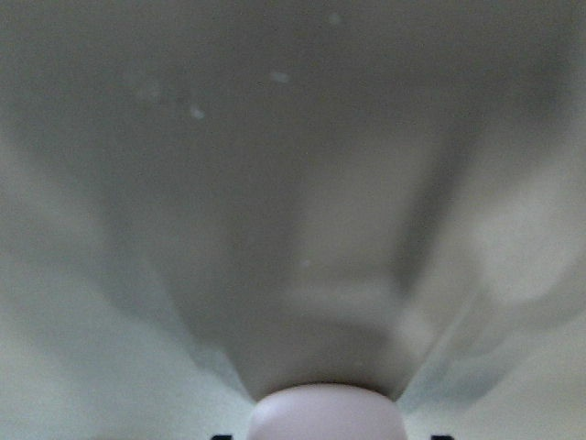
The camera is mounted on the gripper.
estimated depth of pixel (569, 263): 93 millimeters.
pixel (376, 75) depth: 60 millimeters.
nearest pick (pixel (504, 400), pixel (401, 357)): Pixel (401, 357).
which farther pixel (342, 241) or pixel (472, 120): Pixel (342, 241).
sensor-to-pixel (446, 171) distance: 73 millimeters.
pixel (401, 357)–pixel (472, 120) distance: 90 millimeters.
